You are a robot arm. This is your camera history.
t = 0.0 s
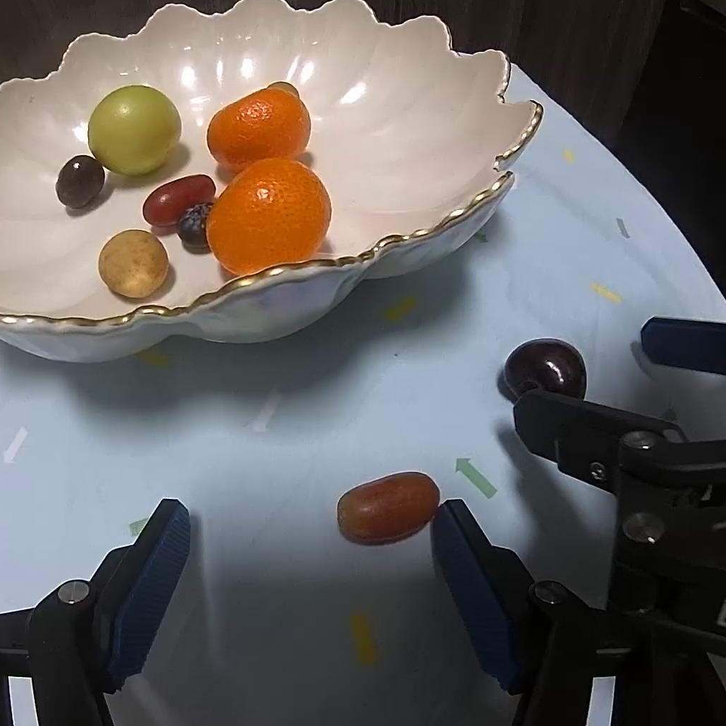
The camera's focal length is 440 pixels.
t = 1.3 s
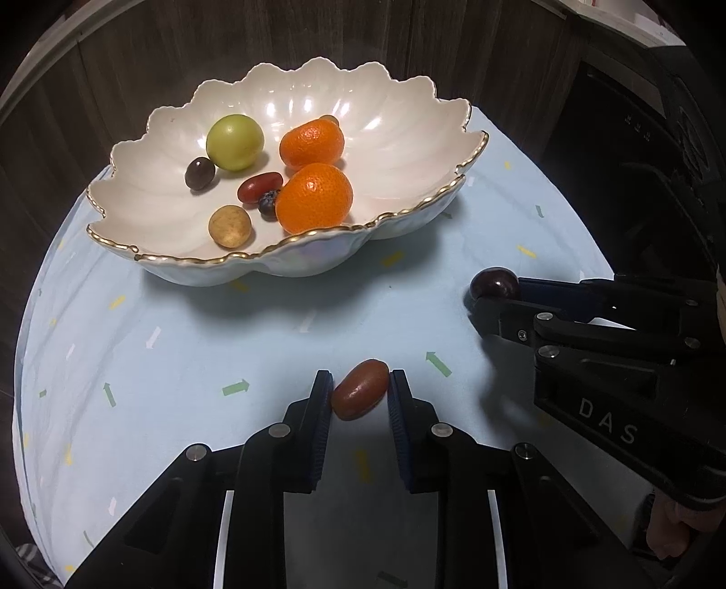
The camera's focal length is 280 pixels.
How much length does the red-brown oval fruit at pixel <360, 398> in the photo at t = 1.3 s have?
1.2 inches
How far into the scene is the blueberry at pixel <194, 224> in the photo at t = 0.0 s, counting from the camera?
6.4 inches
